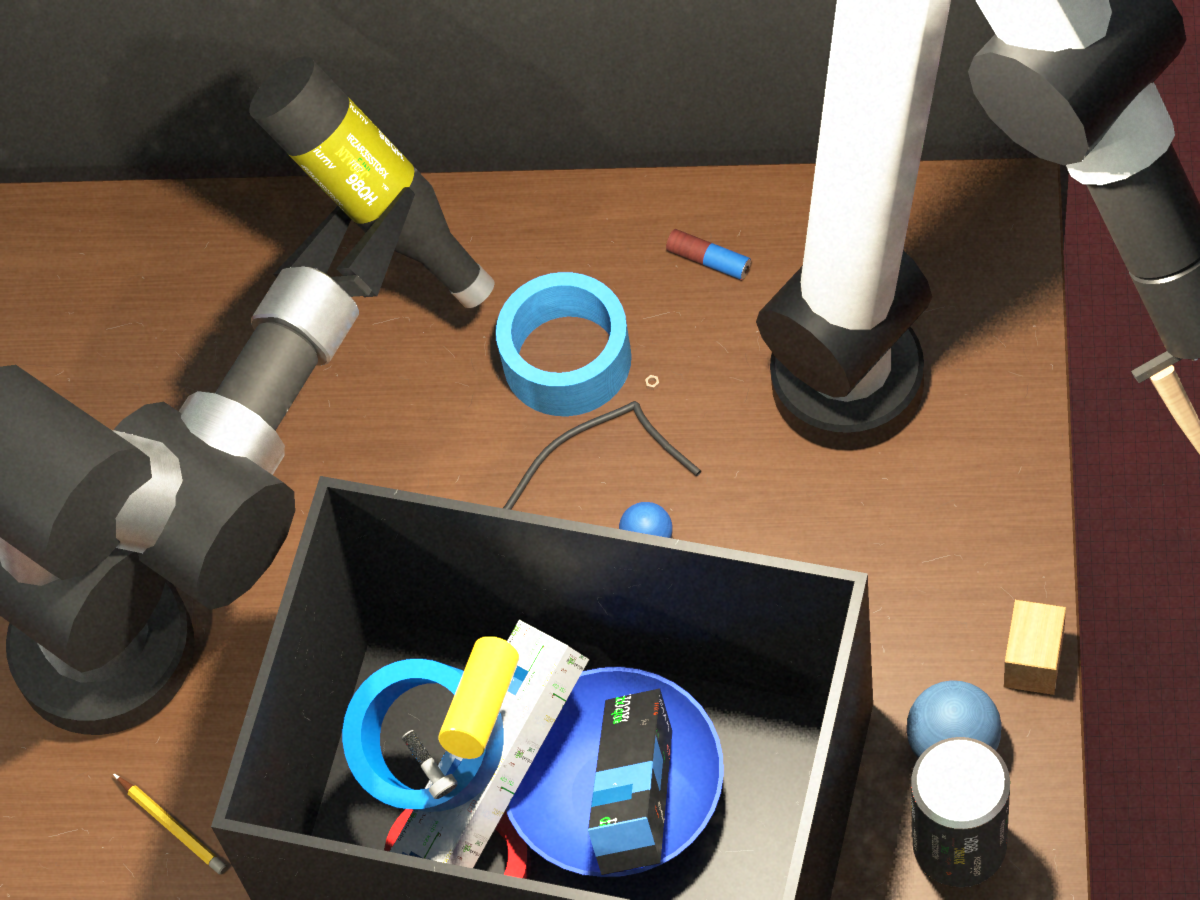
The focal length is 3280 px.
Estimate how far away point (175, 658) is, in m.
2.389
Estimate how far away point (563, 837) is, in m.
2.318
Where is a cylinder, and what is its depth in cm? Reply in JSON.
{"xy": [479, 698], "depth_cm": 217.6}
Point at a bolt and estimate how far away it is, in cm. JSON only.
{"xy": [430, 767], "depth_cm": 220.0}
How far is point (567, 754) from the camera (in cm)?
235.1
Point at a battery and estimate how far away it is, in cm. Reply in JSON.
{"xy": [708, 254], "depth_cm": 252.5}
